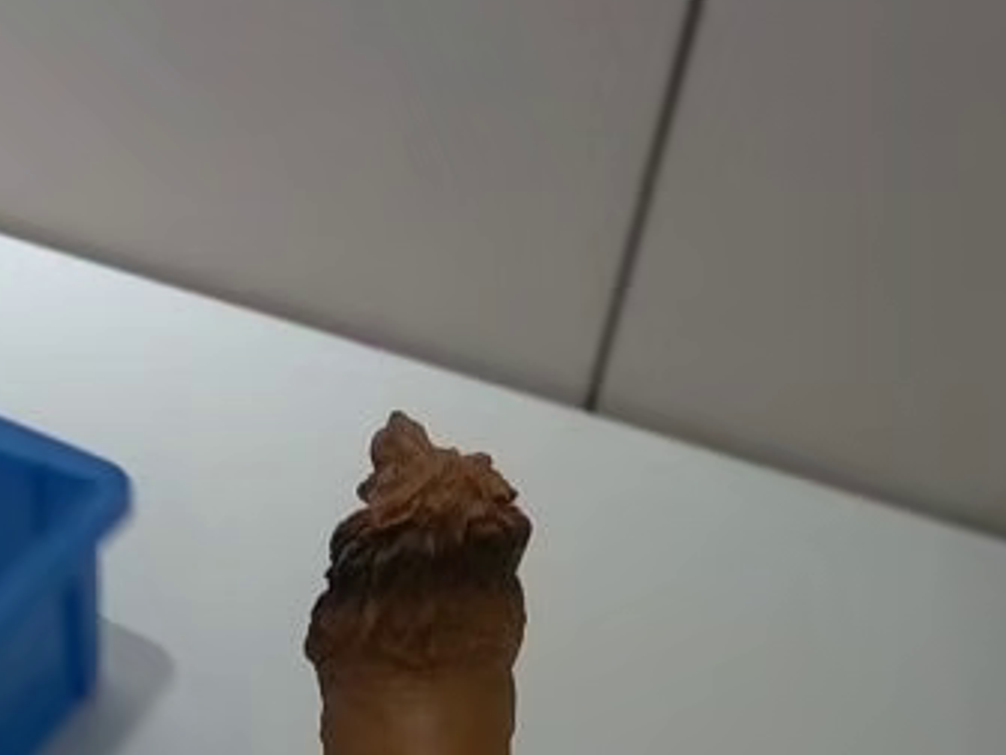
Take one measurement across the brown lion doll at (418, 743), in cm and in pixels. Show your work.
True size ≈ 2.7 cm
Opposite edges: (321, 735), (509, 751)
Apparent size = √((509 - 321)² + (751 - 735)²) = 189 px
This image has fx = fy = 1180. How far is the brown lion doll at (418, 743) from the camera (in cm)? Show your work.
Distance from the camera = focal length × true size / apparent size = 1180 × 2.7 / 189 = 16.9 cm
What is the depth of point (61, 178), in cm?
55.7
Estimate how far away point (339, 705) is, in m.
0.170
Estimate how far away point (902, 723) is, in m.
0.378
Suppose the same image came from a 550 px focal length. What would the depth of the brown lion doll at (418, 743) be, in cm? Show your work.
Distance from the camera = focal length × true size / apparent size = 550 × 2.7 / 189 = 7.9 cm
